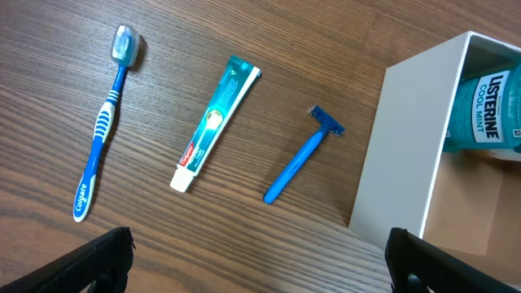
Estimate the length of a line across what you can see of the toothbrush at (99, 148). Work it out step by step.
Real size ≈ 18.3 cm
Opposite edges: (82, 219), (130, 26)
Apparent size = √((130 − 82)² + (219 − 26)²) = 199 px
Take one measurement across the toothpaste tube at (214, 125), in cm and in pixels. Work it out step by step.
Real size ≈ 14.1 cm
Opposite edges: (182, 191), (246, 62)
Apparent size = √((246 − 182)² + (191 − 62)²) = 144 px
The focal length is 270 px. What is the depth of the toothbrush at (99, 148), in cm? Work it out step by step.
Depth = focal length × real size / apparent size = 270 × 18.3 / 199 = 24.8 cm
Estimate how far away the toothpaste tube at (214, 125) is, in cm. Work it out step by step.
Depth = focal length × real size / apparent size = 270 × 14.1 / 144 = 26.4 cm
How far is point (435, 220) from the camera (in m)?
0.30
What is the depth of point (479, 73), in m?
0.24
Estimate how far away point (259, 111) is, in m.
0.27
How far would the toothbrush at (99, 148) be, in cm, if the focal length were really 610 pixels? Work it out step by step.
Depth = focal length × real size / apparent size = 610 × 18.3 / 199 = 56.1 cm
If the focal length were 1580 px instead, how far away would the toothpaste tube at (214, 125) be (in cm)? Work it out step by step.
Depth = focal length × real size / apparent size = 1580 × 14.1 / 144 = 154.7 cm
